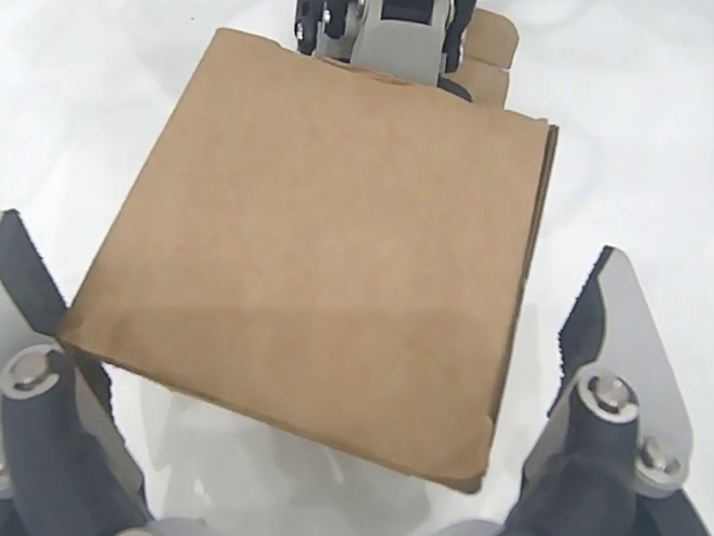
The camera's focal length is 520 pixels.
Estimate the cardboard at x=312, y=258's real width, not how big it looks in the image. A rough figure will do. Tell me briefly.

Around 8 centimeters across.

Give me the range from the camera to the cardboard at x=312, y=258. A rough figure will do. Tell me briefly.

Estimated at 10 centimeters.

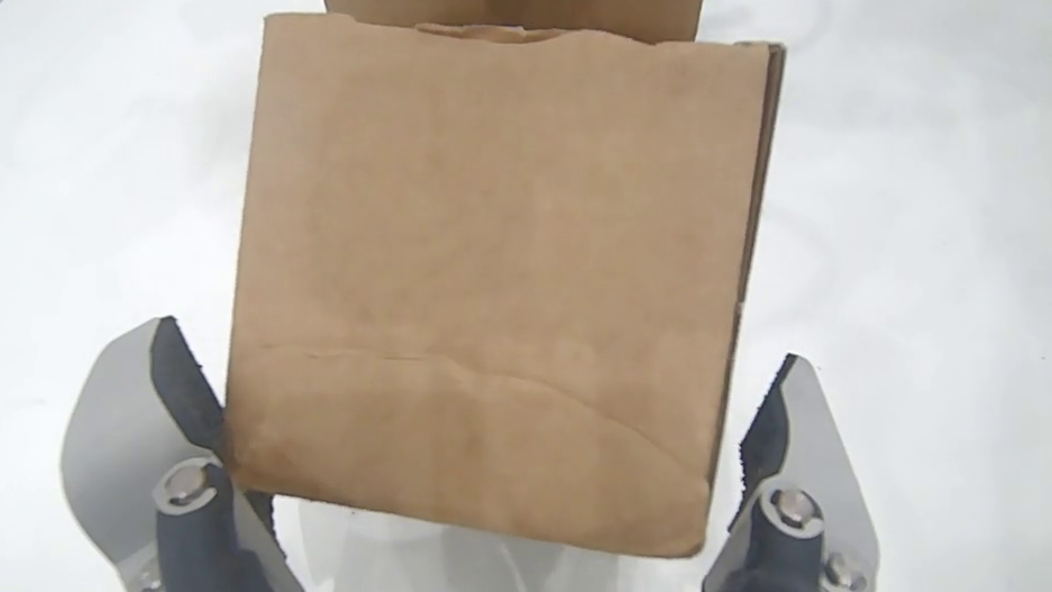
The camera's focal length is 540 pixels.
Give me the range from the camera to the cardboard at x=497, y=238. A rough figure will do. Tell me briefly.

Estimated at 9 centimeters.

